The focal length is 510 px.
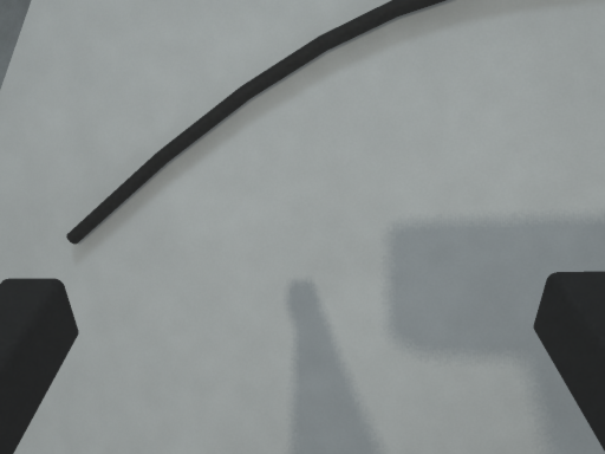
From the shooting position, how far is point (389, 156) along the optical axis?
0.649 ft

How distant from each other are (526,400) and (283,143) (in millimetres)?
134

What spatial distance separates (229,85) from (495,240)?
0.127m

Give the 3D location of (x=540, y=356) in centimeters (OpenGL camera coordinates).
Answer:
(8.4, -4.5, -17.9)

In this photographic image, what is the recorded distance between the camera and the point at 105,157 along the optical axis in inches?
9.63

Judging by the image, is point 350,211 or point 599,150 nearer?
point 599,150

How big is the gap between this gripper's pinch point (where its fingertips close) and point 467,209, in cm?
12.8

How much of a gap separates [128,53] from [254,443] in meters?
0.186

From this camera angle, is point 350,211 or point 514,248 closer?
point 514,248

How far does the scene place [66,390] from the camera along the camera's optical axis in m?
0.252

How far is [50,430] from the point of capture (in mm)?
255

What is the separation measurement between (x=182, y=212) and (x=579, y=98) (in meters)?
0.163

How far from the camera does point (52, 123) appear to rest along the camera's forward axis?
0.256 m

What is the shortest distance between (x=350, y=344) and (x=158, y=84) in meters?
0.144

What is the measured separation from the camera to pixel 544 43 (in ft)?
0.588

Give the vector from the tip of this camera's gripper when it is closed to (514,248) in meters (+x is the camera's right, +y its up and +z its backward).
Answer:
(0.075, 0.004, -0.106)

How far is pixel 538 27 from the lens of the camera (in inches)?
7.09

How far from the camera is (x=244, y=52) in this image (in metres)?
0.220

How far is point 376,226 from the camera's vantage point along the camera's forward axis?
19.9 centimetres

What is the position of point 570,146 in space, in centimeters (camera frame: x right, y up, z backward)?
(9.3, 2.8, -17.6)

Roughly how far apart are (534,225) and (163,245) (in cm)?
15.5

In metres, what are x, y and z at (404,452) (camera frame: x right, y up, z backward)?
(0.039, -0.086, -0.195)
